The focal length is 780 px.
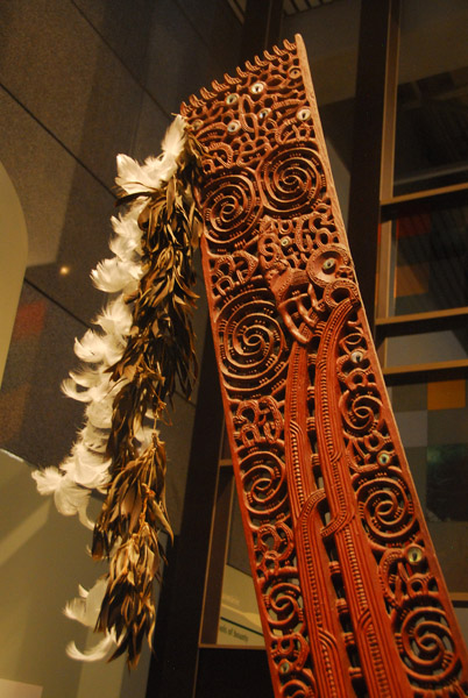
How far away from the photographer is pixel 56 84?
3521 millimetres

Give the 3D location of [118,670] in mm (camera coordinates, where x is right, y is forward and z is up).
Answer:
(-480, 3242, -1333)

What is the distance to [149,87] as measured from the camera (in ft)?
13.8

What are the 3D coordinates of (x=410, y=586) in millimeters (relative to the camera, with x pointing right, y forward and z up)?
(401, 1779, -541)

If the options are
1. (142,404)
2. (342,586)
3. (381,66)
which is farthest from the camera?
(381,66)

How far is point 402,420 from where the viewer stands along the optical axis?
3.34 meters

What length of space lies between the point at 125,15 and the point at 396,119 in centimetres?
153

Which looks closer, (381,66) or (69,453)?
(69,453)

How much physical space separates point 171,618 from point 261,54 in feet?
10.6

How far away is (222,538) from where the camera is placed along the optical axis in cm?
373

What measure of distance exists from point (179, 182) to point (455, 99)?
2155mm

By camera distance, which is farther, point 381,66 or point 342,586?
point 381,66

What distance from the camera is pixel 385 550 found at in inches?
72.6

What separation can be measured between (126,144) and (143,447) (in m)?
2.12

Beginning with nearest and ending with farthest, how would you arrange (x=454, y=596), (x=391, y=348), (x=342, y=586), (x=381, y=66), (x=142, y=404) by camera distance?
(x=342, y=586) < (x=142, y=404) < (x=454, y=596) < (x=391, y=348) < (x=381, y=66)

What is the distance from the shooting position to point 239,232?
8.04 ft

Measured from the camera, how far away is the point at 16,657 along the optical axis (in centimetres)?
272

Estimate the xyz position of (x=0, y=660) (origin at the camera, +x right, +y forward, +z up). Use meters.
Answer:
(-0.79, 2.64, -1.05)

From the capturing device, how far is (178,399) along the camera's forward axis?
13.3 feet

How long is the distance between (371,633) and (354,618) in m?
0.05

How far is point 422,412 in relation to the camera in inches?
131

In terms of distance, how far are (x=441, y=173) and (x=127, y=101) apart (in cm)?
163

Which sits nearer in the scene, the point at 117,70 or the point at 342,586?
the point at 342,586
